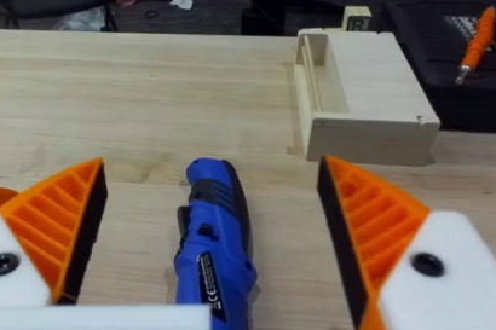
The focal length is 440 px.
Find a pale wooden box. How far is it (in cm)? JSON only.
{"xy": [369, 119], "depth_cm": 39.9}
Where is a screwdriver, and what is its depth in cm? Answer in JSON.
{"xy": [482, 40], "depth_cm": 46.4}
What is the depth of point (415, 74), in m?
0.469
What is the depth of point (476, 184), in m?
0.404
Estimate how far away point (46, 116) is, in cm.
49.4
